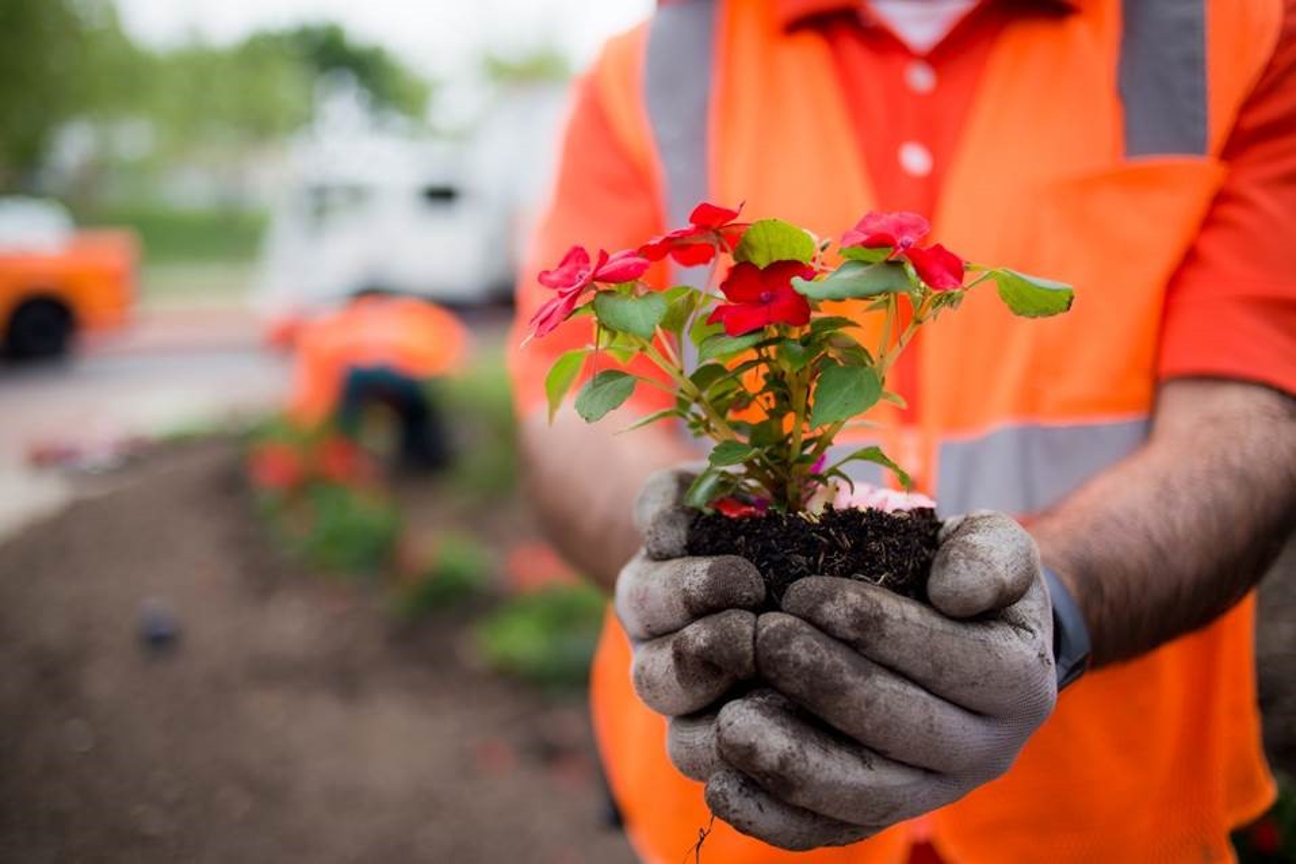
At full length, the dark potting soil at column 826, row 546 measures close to 10.2 centimeters.
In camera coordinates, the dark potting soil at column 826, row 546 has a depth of 62.0 centimeters.
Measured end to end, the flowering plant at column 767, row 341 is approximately 21.6 centimeters.
